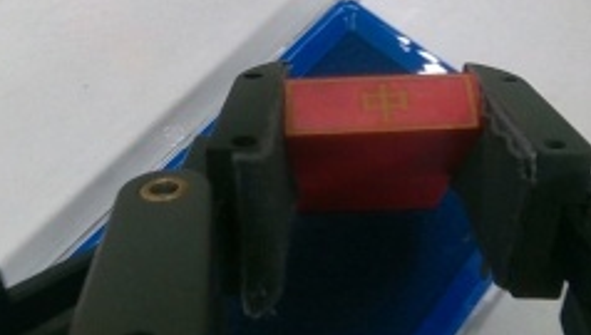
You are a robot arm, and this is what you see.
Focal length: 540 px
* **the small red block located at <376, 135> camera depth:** 8 centimetres.
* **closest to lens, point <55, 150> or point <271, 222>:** Point <271, 222>.
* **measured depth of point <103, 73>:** 17 centimetres.
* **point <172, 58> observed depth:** 17 centimetres.
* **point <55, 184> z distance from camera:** 16 centimetres.
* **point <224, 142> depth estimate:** 8 centimetres.
